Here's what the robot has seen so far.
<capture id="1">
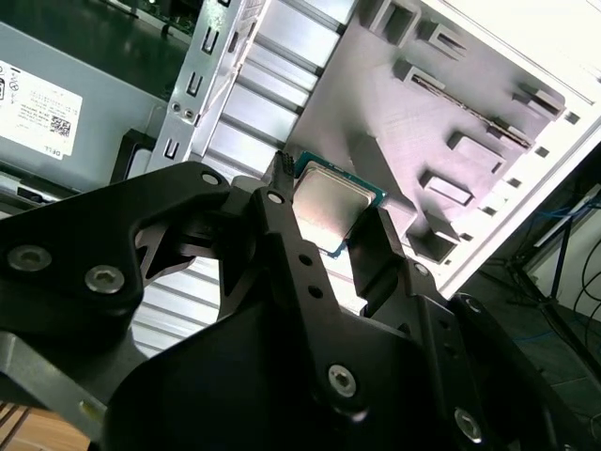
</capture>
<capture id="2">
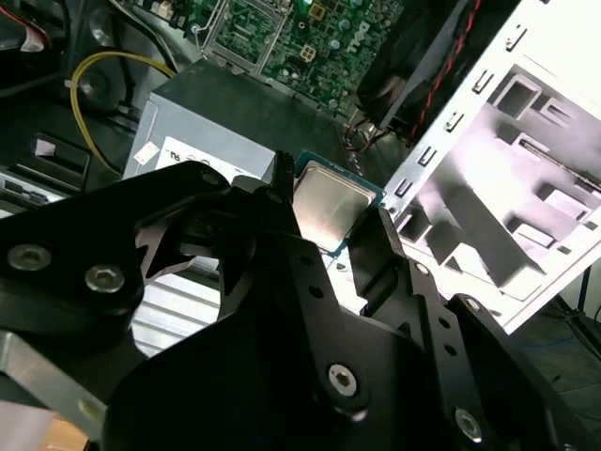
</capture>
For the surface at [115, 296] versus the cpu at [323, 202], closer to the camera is the surface at [115, 296].
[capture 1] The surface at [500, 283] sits 1436 mm from the camera.
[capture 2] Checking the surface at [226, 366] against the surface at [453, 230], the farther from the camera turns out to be the surface at [453, 230].
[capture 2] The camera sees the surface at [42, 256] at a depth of 65 mm.
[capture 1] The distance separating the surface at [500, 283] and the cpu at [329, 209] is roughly 1520 mm.
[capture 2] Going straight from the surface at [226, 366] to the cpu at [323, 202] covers 93 mm.
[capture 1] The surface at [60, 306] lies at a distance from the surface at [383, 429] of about 59 mm.
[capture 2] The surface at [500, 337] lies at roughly 106 mm from the camera.
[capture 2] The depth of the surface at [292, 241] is 95 mm.
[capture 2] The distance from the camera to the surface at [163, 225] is 93 mm.
